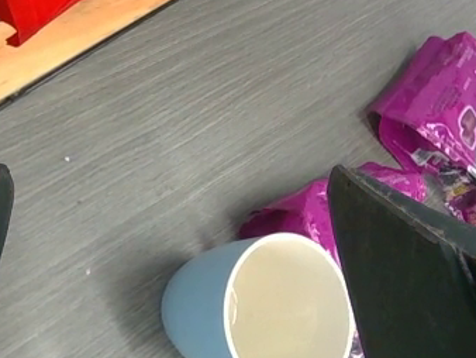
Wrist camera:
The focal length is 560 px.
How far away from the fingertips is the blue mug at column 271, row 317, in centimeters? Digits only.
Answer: 22.3
